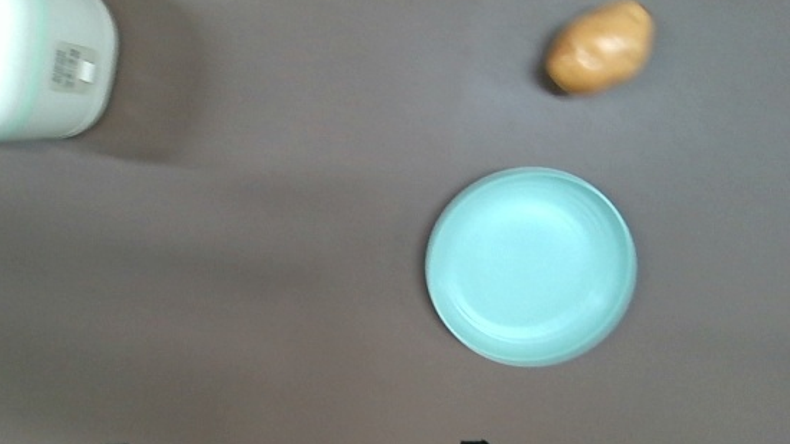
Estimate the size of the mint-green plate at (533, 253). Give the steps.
Physical size ≈ 20.2 cm
Opposite edges: (427, 267), (635, 267)
Apparent size = 635 - 427 = 208 px
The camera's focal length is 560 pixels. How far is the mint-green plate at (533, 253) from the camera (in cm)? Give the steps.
Depth = focal length · physical size / apparent size = 560 · 20.2 / 208 = 54.4 cm
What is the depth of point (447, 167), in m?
0.562
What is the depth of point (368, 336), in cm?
60.8
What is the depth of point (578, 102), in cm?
53.4
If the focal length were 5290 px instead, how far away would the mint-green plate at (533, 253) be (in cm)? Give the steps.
Depth = focal length · physical size / apparent size = 5290 · 20.2 / 208 = 513.7 cm
